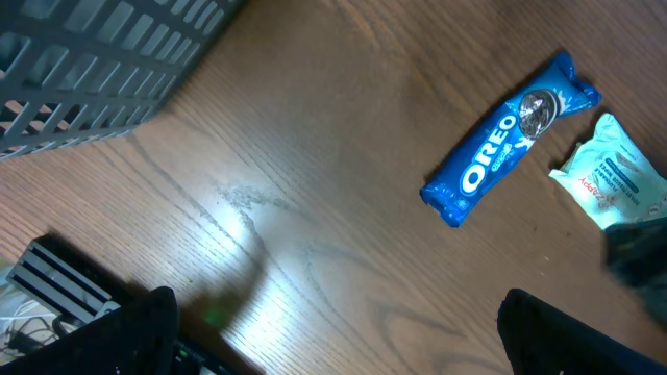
Depth to the packet @ [608, 176], please.

~14.2 inches.

Determine whether the packet @ [608, 176] is positioned to the right of the gripper in the frame. Return a boolean.

True

